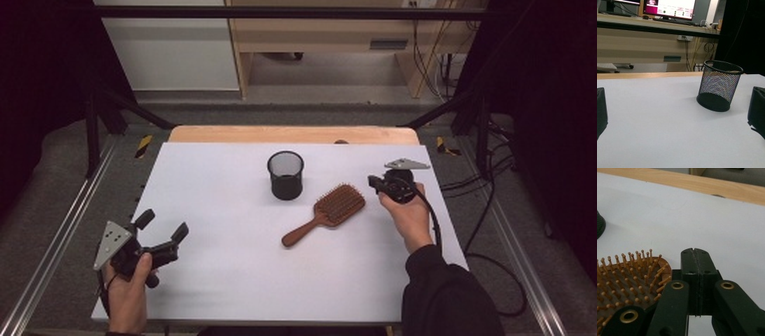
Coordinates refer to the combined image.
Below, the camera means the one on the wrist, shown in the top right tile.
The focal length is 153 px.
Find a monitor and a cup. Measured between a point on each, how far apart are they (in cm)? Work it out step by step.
Monitor: pixel (670, 8), depth ≈ 171.3 cm
Cup: pixel (720, 85), depth ≈ 32.6 cm
Difference across the image ≈ 86.4 cm
Depth difference = 171.3 − 32.6 = 138.7 cm
Straight-line distance = √(difference across the image² + depth difference²) = √(86.4² + 138.7²) = 163.4 cm
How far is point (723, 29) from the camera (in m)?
1.50
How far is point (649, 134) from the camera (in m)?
0.26
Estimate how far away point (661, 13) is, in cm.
171.2
